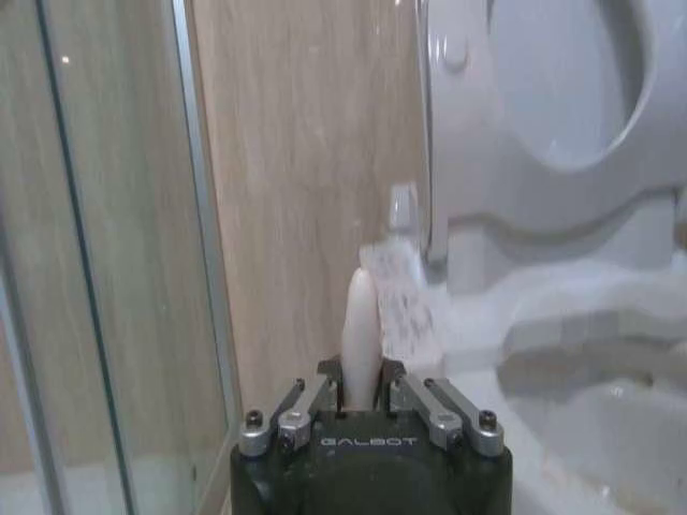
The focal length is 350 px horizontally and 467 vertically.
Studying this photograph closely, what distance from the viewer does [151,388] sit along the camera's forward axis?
21.45 inches

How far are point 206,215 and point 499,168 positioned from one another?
54.8 centimetres

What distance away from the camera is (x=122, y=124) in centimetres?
54.6

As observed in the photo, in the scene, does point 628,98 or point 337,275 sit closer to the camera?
point 628,98

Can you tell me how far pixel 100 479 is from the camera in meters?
0.42

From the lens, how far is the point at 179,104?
0.66 m

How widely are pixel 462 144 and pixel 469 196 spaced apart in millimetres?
49

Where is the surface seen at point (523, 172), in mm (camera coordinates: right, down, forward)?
(216, -81, 422)

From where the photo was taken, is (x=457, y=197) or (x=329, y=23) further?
(x=329, y=23)

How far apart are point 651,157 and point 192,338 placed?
74.3cm

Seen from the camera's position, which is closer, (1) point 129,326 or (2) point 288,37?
(1) point 129,326

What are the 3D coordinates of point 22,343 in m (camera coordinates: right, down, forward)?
(-0.310, 0.060, 0.336)

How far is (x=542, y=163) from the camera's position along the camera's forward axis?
0.42 m

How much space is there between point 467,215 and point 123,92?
1.767ft

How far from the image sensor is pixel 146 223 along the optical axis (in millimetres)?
568

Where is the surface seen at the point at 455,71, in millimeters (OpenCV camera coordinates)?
(137, -176, 430)

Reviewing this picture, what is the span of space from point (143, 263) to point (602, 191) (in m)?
0.65

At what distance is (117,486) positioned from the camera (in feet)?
1.46

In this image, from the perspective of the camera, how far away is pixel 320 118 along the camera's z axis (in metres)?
0.74

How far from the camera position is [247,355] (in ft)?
2.46

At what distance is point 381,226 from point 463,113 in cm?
35.6
